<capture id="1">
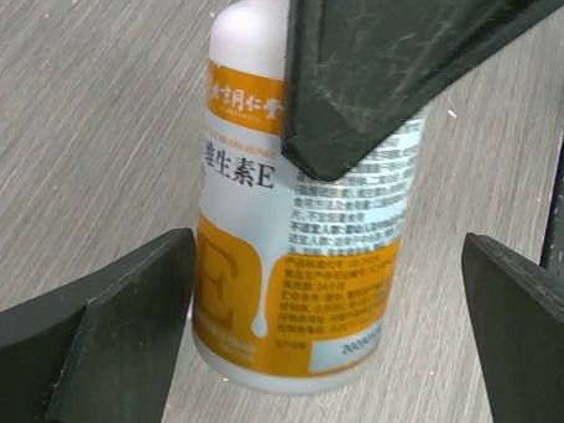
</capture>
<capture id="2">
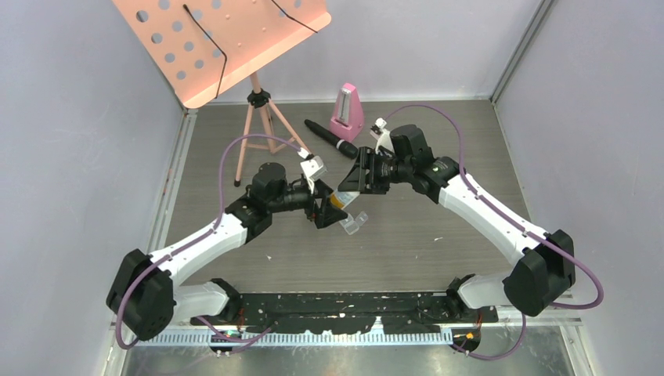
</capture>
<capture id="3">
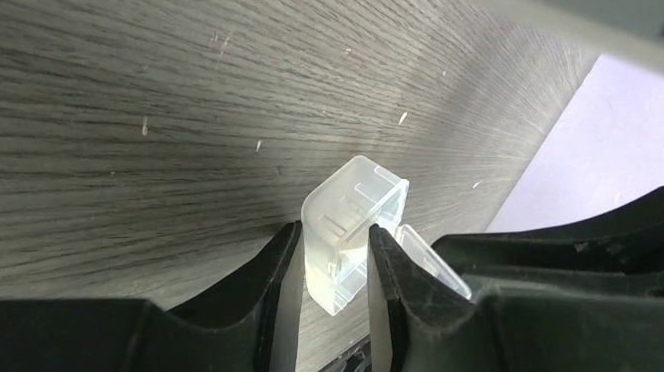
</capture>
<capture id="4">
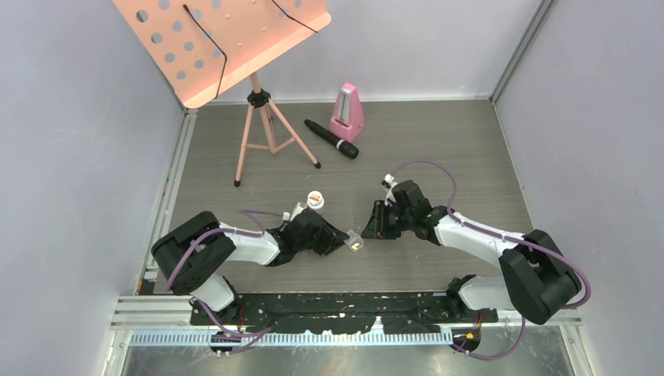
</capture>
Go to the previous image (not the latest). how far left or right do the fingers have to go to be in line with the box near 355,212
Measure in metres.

right: 0.008 m

